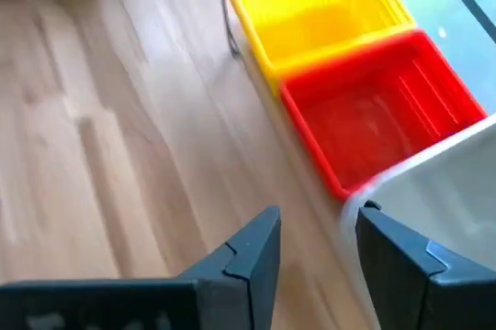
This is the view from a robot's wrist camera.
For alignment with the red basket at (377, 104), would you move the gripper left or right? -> right
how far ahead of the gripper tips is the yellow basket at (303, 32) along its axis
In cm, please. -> 30.2 centimeters
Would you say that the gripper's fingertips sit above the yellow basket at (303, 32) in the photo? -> no
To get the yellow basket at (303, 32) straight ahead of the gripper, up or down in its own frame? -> up
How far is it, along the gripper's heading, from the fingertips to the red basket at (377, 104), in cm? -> 27.6 centimeters
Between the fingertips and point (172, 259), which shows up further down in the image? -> point (172, 259)
